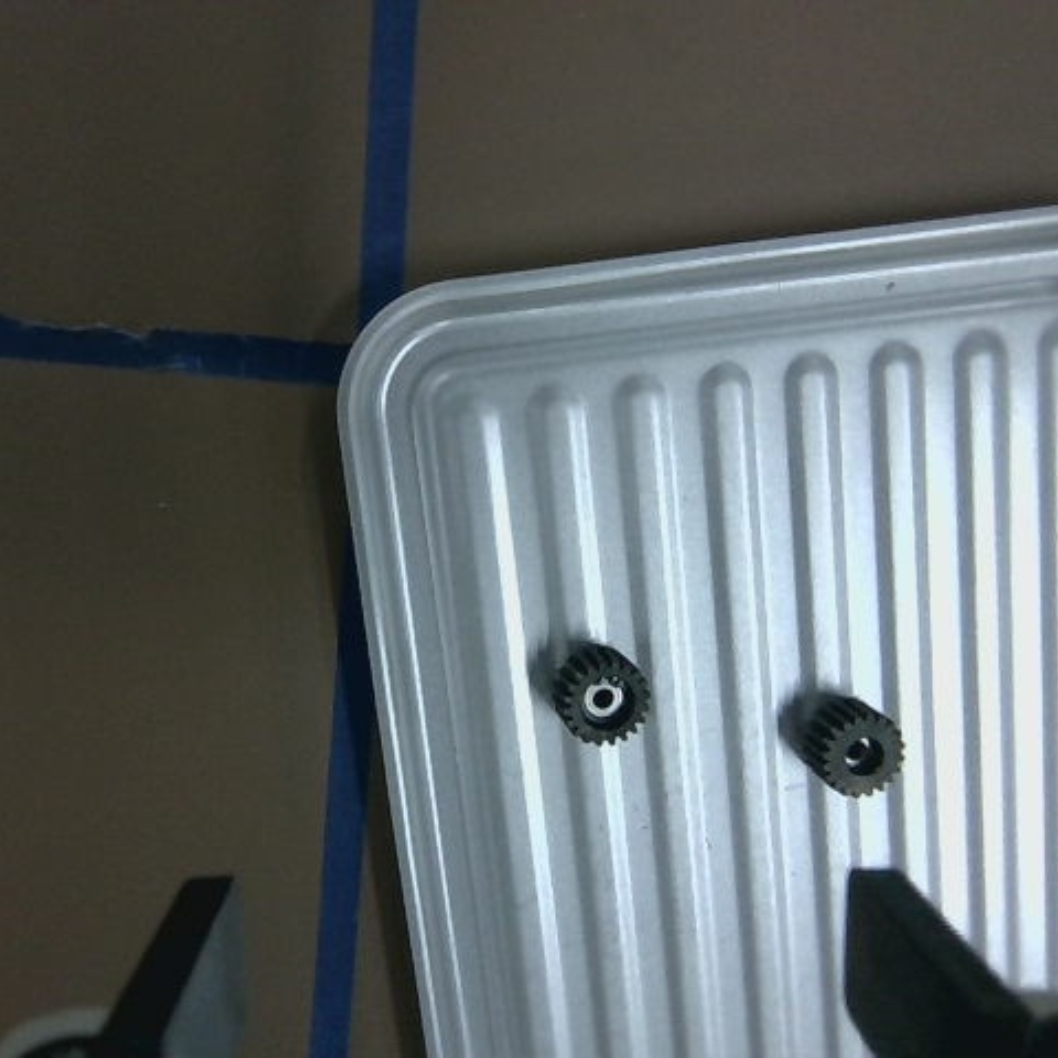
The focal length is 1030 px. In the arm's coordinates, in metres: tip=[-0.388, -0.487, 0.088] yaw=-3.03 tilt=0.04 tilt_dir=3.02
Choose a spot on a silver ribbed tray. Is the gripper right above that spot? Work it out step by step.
Silver ribbed tray: at (986, 353)
Spot straight below the gripper: (494, 715)
Offset right in the picture ~ 0.118 m
Offset up in the picture ~ 0.086 m
Picture right, in the arm's axes = (cos(yaw), sin(yaw)) = (cos(-3.03), sin(-3.03)) = (-0.994, -0.111)
Picture up, in the arm's axes = (-sin(yaw), cos(yaw)) = (0.111, -0.994)
Move = offset right * picture right + offset up * picture up = 0.118 * (-0.994, -0.111) + 0.086 * (0.111, -0.994) = (-0.108, -0.099) m
Goal = tip + move = (-0.388, -0.487) + (-0.108, -0.099) = (-0.496, -0.586) m
Distance to move = sqrt((-0.108)**2 + (-0.099)**2) = 0.147 m
Lined up (within 0.02 m)? 0.147 >= 0.02, so no
